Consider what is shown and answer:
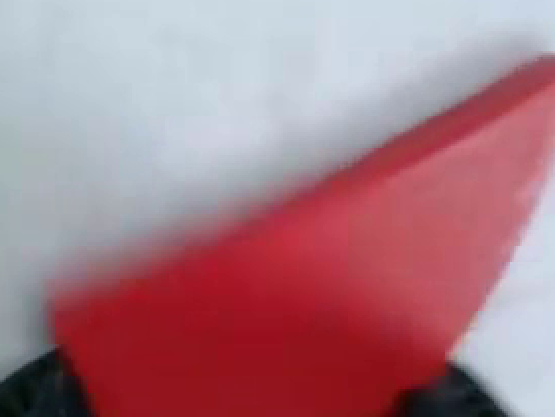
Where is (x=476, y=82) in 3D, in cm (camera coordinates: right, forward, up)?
(2.2, 10.6, 1.4)

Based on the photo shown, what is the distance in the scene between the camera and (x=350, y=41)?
103 millimetres

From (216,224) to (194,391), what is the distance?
2.2cm

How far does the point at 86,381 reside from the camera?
115mm

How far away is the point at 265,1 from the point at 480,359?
51 mm

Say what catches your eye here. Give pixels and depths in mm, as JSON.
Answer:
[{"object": "red triangle", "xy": [316, 287], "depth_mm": 112}]

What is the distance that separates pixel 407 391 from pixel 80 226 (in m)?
0.05

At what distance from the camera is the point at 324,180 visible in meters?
0.11

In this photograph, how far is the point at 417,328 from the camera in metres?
0.12

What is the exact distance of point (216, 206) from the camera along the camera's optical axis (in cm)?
11.0

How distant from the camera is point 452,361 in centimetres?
11.7

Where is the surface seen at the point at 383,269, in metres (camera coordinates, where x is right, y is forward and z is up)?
(0.012, 0.111, -0.007)

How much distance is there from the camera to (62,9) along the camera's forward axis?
10.0 centimetres

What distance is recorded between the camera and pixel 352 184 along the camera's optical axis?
0.11 metres

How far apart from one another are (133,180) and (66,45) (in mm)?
18
